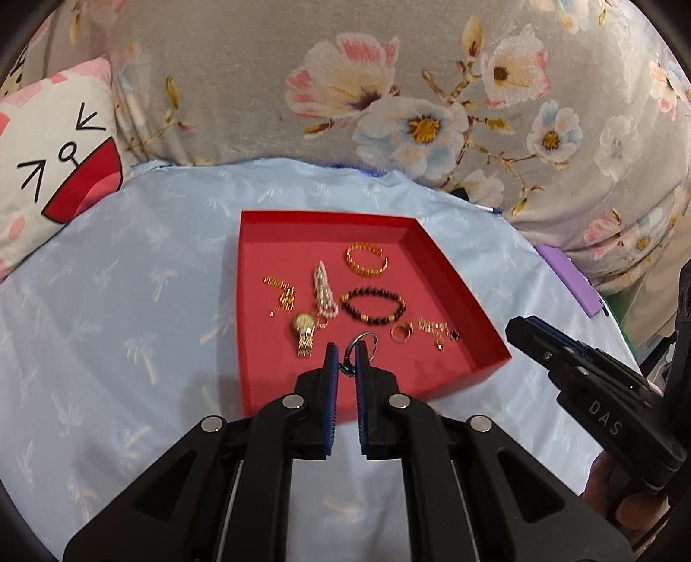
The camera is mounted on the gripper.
The spot at (238, 299) appears at a camera distance of 213 millimeters.
Out of the floral grey blanket at (388, 87) and the red tray at (457, 298), closest to the camera is the red tray.
Comparing the spot at (438, 328) with the gold watch at (305, 330), the nearer to the camera is the gold watch at (305, 330).
The image puts the spot at (413, 378) at a depth of 238 millimeters.
The gold watch at (305, 330) lies at a distance from the red tray at (457, 298) of about 180 millimeters.
distance from the floral grey blanket at (388, 87) to the spot at (413, 378) is roughly 441 millimeters
The camera's distance to the spot at (372, 474) comes out to 164 millimeters.
The spot at (372, 474) lies at a distance from the spot at (238, 299) of about 180 millimeters.
